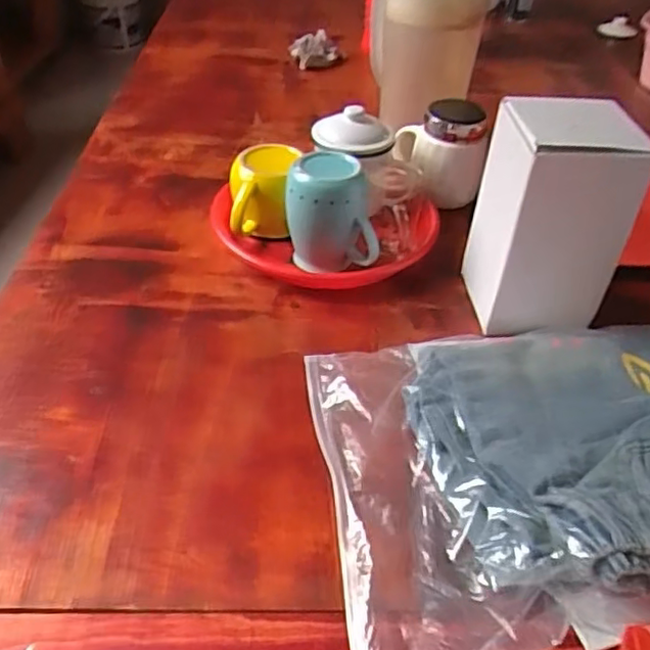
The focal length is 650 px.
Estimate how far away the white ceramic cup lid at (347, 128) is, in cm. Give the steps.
Edge pixels: (312, 125), (393, 145)
True size ≈ 9.4 cm
Size in pixels = √((393 - 312)² + (145 - 125)²) = 83 px
Distance = focal length · true size / size in pixels = 650 · 9.4 / 83 = 73.6 cm
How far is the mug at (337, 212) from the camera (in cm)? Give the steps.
Edge pixels: (331, 151), (331, 272)
True size ≈ 12.7 cm
Size in pixels = 272 - 151 = 121 px
Distance = focal length · true size / size in pixels = 650 · 12.7 / 121 = 68.2 cm
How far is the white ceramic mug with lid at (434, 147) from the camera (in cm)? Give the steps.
Edge pixels: (442, 99), (442, 209)
True size ≈ 13.5 cm
Size in pixels = 209 - 99 = 110 px
Distance = focal length · true size / size in pixels = 650 · 13.5 / 110 = 79.8 cm
